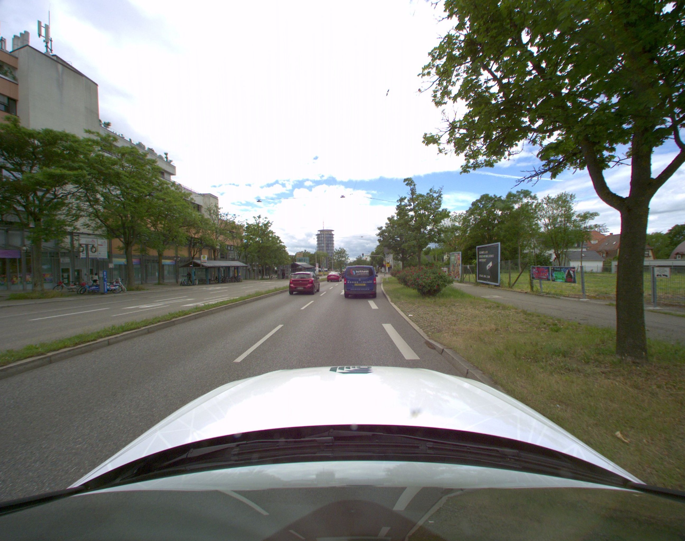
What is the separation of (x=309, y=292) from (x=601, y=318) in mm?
13495

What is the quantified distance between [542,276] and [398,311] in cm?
829

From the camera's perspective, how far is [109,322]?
334 inches

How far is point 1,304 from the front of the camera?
563 inches

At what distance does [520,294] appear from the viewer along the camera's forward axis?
43.0ft

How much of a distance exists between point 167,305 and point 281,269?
165 feet

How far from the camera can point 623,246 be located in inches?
143

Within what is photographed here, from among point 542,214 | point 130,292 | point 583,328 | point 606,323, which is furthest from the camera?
point 542,214

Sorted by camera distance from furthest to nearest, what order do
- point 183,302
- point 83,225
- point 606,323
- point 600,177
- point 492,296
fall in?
point 83,225, point 183,302, point 492,296, point 606,323, point 600,177

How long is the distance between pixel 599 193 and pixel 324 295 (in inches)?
548

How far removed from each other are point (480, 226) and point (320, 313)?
5057 centimetres

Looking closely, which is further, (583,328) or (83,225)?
(83,225)

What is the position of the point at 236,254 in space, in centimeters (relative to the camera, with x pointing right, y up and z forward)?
(-2847, 363, 6557)

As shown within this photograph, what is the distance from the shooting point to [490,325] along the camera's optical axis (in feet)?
20.1

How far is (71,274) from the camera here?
1104 inches

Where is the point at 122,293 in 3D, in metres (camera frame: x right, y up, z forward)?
(-19.52, -2.07, 22.22)

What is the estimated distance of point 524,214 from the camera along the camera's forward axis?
133 feet

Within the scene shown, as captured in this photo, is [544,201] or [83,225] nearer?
[83,225]

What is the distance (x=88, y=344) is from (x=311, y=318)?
5.20 metres

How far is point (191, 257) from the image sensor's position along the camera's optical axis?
40271 mm

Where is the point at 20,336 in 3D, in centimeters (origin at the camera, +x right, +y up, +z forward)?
(-870, -178, 683)

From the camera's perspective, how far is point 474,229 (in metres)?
50.5

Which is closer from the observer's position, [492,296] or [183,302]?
[492,296]
